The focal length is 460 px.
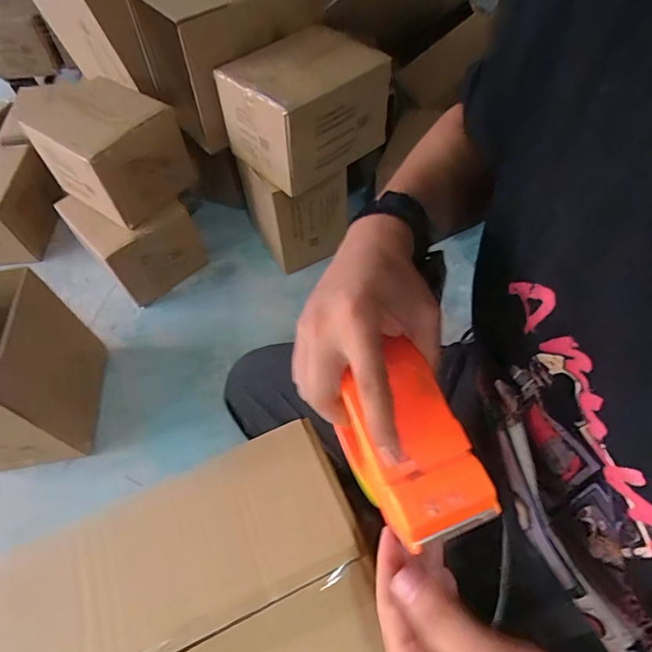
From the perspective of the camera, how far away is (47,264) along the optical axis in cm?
145.7

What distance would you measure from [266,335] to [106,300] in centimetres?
50.3

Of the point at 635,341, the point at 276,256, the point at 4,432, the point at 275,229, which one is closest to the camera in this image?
the point at 635,341

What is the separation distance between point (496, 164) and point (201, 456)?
1.037m

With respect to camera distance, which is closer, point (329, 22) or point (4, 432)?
point (4, 432)

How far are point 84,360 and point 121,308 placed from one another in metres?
0.249

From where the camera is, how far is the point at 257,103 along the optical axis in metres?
1.015

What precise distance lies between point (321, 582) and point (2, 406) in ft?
2.813

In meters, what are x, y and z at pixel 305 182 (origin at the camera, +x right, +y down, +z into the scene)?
(-0.051, -0.355, 1.136)

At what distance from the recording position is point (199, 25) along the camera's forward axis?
1007 millimetres

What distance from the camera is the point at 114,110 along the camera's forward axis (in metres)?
1.117

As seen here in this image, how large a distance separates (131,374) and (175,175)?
1.845 ft

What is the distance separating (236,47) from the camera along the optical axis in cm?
111.6

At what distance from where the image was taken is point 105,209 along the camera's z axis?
1.235 m

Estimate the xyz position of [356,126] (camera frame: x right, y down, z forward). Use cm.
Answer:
(7.3, -48.5, 111.9)

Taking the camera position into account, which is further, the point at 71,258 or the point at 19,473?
the point at 71,258

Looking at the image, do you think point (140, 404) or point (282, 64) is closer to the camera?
point (282, 64)

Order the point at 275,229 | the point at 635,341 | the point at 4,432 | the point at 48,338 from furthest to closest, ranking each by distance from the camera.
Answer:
the point at 275,229
the point at 48,338
the point at 4,432
the point at 635,341

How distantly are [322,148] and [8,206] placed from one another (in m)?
0.981

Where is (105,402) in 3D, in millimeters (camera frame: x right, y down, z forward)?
(-574, 199, 1198)

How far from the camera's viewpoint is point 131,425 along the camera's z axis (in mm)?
1173

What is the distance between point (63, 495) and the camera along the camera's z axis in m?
1.113

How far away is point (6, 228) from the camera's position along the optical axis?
1.410 meters
